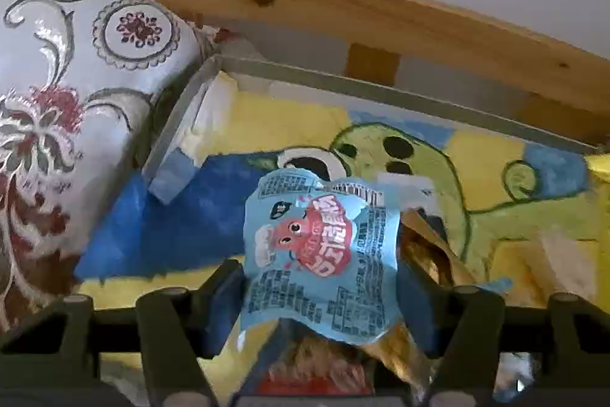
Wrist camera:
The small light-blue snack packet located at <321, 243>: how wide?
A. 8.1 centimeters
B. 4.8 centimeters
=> B
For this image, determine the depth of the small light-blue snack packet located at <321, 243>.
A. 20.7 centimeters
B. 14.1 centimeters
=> B
